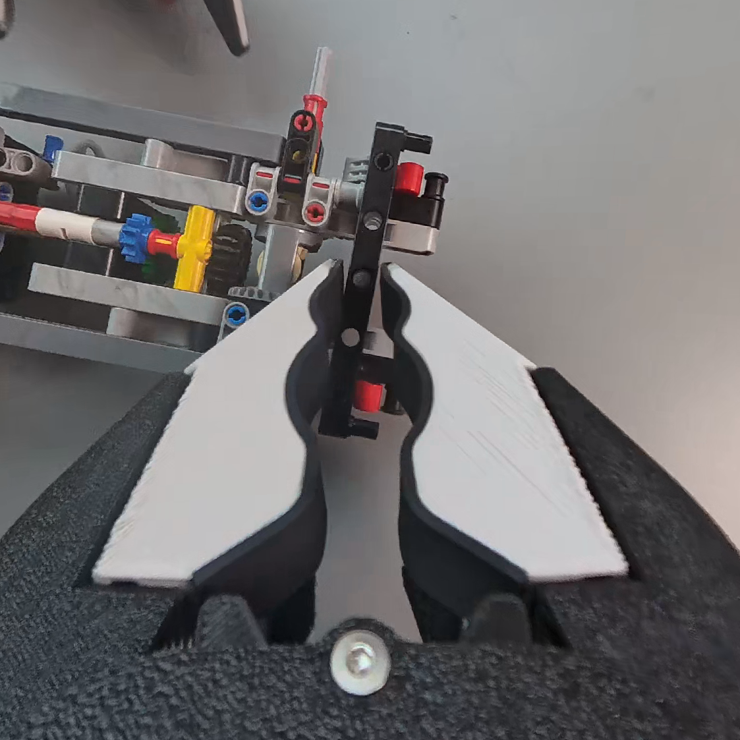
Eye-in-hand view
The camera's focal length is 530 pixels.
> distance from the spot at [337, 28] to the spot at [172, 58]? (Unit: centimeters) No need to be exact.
About 7 cm
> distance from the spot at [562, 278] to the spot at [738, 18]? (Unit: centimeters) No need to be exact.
About 13 cm
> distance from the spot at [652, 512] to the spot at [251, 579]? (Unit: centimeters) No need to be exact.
About 5 cm
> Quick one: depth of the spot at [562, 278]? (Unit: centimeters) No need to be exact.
About 18 cm
